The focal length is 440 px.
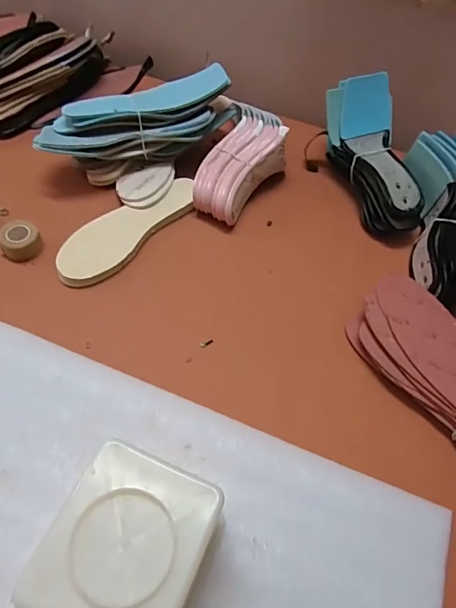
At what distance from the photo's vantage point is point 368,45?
735 mm

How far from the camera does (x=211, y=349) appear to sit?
49.7 cm

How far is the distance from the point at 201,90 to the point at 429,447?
53.4cm

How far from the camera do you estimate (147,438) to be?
0.426m

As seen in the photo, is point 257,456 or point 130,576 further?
point 257,456

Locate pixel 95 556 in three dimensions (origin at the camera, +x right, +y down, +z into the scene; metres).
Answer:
(-0.083, 0.159, 0.274)

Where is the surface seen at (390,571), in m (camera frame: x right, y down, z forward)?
(0.141, 0.232, 0.378)

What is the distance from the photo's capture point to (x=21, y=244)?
545 millimetres

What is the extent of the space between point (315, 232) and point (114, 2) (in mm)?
573

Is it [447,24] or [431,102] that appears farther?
[431,102]

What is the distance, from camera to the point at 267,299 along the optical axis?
0.542 metres

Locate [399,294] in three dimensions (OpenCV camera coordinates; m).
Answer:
(0.205, -0.011, 0.521)

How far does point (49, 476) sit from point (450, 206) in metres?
0.578

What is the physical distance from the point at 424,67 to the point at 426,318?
1.572ft

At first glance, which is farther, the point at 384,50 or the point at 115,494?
the point at 384,50

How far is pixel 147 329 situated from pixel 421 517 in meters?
0.340

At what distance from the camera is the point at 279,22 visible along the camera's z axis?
736 millimetres

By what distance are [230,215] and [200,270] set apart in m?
0.088

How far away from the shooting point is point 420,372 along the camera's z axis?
18.67 inches

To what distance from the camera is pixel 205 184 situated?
588 mm

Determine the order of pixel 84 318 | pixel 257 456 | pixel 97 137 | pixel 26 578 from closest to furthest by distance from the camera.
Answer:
1. pixel 26 578
2. pixel 257 456
3. pixel 84 318
4. pixel 97 137

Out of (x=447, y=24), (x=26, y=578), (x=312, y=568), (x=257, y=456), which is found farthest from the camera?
(x=447, y=24)

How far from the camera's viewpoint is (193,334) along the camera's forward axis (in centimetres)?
50.9
